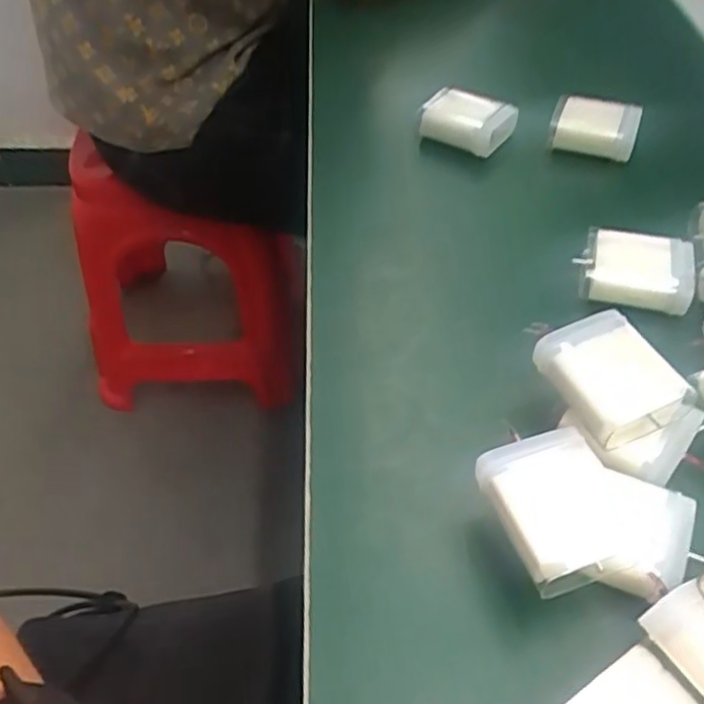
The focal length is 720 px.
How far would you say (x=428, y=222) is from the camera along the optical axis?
47.3 centimetres

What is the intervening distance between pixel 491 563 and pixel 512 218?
0.280m

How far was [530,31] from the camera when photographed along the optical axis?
1.983 feet

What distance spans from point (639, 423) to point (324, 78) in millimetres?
318

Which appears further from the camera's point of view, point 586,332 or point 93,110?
point 93,110

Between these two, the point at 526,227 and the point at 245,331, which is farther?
the point at 245,331

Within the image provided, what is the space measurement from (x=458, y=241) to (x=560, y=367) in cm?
21.1

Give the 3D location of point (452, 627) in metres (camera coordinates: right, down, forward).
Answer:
(0.036, 0.099, 0.259)

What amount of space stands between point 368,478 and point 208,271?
119.7 cm

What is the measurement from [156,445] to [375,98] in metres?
0.938

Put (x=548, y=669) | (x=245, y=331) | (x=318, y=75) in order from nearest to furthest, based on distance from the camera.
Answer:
(x=548, y=669)
(x=318, y=75)
(x=245, y=331)

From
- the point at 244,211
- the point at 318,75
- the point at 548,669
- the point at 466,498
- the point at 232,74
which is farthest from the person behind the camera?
the point at 244,211

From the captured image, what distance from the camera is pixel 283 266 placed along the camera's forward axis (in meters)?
1.004

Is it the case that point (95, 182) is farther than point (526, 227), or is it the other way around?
point (95, 182)

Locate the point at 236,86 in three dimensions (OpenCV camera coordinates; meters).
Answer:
(-0.127, -0.291, 0.788)

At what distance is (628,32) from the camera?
23.91 inches

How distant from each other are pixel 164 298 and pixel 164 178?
66.9 cm

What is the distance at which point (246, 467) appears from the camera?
4.316 feet

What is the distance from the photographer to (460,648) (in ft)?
0.833

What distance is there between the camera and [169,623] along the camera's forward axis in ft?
1.442

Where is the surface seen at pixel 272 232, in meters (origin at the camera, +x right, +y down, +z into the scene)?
(-0.103, -0.156, 0.936)

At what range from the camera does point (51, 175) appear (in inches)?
67.28

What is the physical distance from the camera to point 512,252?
511 millimetres
